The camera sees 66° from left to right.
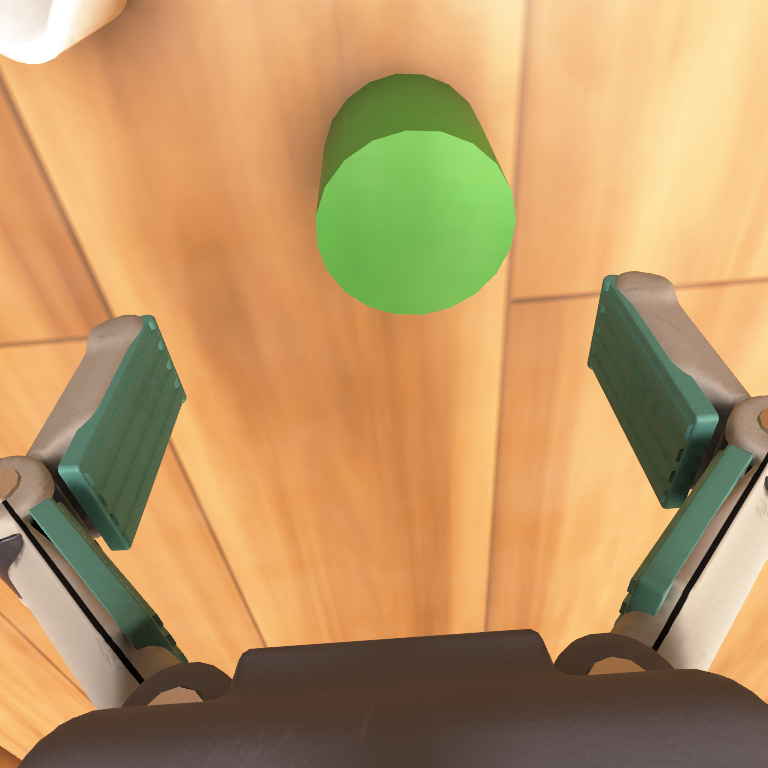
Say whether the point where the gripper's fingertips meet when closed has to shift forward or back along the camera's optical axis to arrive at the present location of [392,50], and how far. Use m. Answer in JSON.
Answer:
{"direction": "forward", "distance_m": 0.021}

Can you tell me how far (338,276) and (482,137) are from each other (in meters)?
0.048

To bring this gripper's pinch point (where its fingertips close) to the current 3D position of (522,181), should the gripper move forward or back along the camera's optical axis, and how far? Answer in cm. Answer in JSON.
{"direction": "forward", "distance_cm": 4.6}

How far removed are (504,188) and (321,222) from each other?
43 millimetres

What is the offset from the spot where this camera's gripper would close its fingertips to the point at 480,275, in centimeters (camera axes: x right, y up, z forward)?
(2.5, 1.7, 1.6)

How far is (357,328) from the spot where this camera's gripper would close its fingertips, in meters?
0.082

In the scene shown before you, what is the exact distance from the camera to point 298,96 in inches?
6.46

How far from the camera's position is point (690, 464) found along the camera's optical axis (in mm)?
101

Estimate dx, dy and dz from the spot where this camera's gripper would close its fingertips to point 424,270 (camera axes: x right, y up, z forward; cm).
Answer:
(1.1, 1.8, 1.4)

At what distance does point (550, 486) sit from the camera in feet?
0.922

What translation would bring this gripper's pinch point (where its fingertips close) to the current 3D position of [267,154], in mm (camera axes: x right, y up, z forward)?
(-33, 56, 38)

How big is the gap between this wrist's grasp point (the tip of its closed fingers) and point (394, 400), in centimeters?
10.6

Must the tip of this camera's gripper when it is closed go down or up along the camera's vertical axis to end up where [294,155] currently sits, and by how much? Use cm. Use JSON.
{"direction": "up", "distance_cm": 5.6}

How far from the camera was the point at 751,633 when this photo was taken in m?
0.389

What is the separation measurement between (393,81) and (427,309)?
60mm

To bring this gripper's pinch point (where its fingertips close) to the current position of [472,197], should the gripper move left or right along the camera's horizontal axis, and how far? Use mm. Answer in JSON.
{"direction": "right", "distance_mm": 21}

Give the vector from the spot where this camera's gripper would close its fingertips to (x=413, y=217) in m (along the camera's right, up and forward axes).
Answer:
(0.008, 0.029, 0.004)

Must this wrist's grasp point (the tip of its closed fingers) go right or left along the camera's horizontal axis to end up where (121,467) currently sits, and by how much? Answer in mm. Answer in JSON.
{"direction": "left", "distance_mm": 47}

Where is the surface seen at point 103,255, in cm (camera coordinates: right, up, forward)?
(-9.1, 4.2, 19.4)

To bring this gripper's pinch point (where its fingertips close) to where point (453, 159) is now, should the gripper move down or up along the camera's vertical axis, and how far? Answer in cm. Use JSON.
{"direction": "up", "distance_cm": 3.9}
